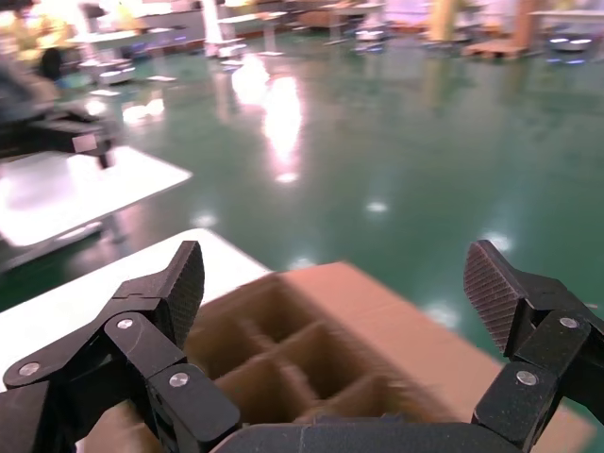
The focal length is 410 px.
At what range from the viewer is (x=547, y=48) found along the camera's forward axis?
6.372 meters

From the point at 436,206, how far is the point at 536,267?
0.709 metres

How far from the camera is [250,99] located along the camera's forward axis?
474.4cm

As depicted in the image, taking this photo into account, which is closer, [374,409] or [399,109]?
[374,409]

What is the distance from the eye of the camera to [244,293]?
0.560m

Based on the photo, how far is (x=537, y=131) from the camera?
364.9 cm

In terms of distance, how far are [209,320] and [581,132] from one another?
13.666 ft

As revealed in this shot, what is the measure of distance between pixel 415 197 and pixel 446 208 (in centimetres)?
21.4

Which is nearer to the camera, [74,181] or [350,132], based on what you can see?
[74,181]

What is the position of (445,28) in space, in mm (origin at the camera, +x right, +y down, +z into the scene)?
(2279, -3133, 6494)

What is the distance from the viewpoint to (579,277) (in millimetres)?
1965

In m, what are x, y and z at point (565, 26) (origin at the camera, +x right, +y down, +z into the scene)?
(4.060, -3.074, 6.269)

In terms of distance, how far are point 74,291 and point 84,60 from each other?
618.9 cm

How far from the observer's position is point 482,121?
3.907 m

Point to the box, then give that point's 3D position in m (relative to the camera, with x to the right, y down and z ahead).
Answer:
[375, 312], at (0.096, 0.113, 0.538)

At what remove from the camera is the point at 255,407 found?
49.2cm

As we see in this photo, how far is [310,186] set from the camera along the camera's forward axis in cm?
284.5

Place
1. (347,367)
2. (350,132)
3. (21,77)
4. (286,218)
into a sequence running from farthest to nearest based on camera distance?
(350,132), (286,218), (347,367), (21,77)
